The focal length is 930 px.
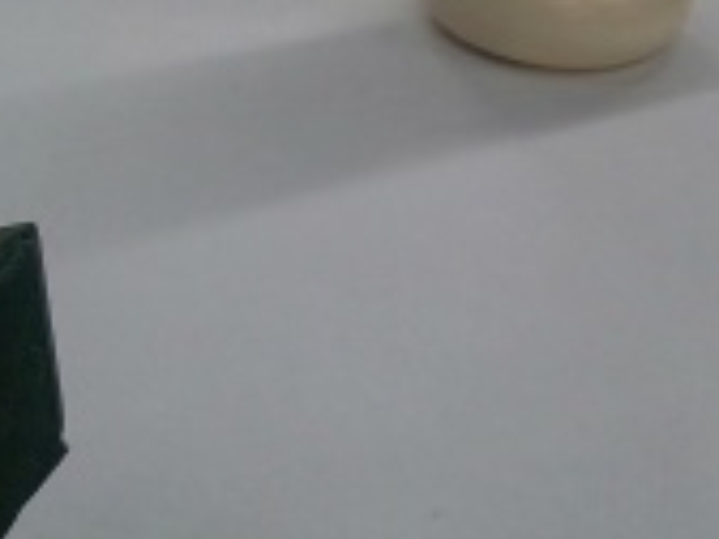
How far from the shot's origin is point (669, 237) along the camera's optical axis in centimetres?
25.7

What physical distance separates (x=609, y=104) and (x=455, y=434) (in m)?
0.161

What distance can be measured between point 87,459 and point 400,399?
0.066m

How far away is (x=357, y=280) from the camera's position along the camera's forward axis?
238mm

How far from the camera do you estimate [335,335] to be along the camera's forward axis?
0.222 metres

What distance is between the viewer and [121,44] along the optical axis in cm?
33.6

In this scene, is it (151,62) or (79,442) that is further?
(151,62)

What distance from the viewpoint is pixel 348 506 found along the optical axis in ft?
0.606

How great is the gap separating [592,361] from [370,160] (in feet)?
0.326

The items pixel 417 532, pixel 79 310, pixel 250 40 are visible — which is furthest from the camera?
pixel 250 40

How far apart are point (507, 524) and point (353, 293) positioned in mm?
75

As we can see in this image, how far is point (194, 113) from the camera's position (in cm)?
30.1

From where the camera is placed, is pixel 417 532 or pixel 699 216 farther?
pixel 699 216

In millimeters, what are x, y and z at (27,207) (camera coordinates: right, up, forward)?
(-90, 17, 259)

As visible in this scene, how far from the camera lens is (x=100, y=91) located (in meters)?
0.309

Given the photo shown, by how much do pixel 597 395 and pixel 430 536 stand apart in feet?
0.181

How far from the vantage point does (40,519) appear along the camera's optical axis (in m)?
0.181

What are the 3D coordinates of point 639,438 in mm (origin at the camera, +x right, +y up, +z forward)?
(61, -37, 200)

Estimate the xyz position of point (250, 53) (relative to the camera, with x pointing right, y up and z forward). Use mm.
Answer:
(-39, 78, 334)

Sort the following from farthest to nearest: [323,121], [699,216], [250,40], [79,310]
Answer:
1. [250,40]
2. [323,121]
3. [699,216]
4. [79,310]

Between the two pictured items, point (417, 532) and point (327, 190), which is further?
point (327, 190)

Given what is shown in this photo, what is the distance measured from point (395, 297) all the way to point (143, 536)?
8.6cm

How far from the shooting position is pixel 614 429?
20.1cm
